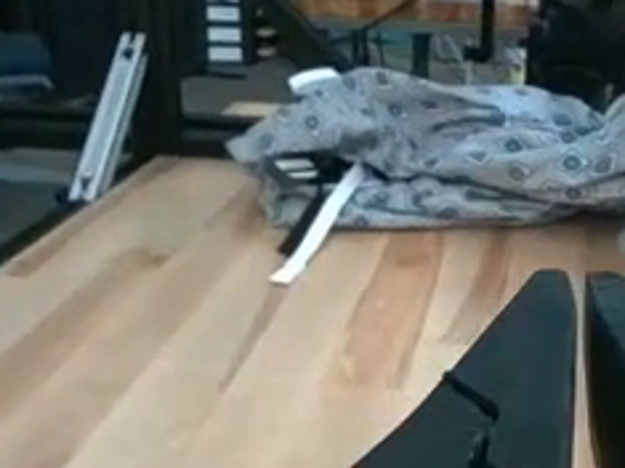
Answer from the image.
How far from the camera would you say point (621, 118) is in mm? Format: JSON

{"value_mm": 580}

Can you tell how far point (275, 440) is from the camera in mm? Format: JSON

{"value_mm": 412}

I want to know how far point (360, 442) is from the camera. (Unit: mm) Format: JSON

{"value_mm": 404}

